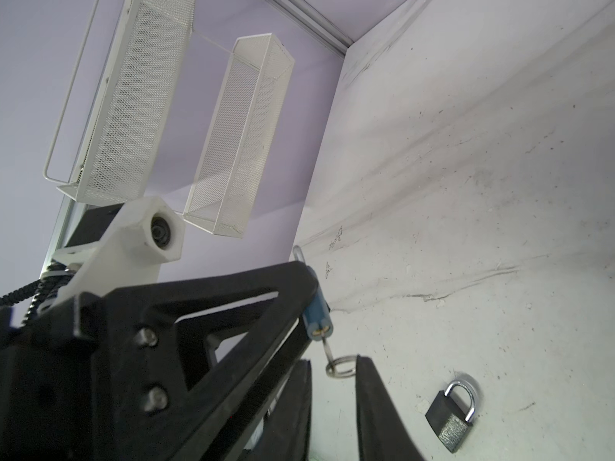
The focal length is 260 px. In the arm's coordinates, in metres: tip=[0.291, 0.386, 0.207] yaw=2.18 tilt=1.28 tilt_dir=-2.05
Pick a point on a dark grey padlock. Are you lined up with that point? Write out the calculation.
Dark grey padlock: at (448, 421)
Where the gripper would land if it went straight down: (549, 378)
Error right in the picture ≈ -0.080 m
Error up in the picture ≈ -0.027 m
Picture right, in the arm's axes = (cos(yaw), sin(yaw)) = (cos(2.18), sin(2.18)) = (-0.572, 0.820)
Picture up, in the arm's axes = (-sin(yaw), cos(yaw)) = (-0.820, -0.572)
Move = error right · picture right + error up · picture up = -0.080 · (-0.572, 0.820) + (-0.027) · (-0.820, -0.572) = (0.068, -0.050) m
New position = tip + move = (0.291, 0.386) + (0.068, -0.050) = (0.359, 0.336) m
Length of the move = √(0.068² + (-0.050)²) = 0.084 m
Lined up (within 0.02 m)? 0.084 ≥ 0.02, so no
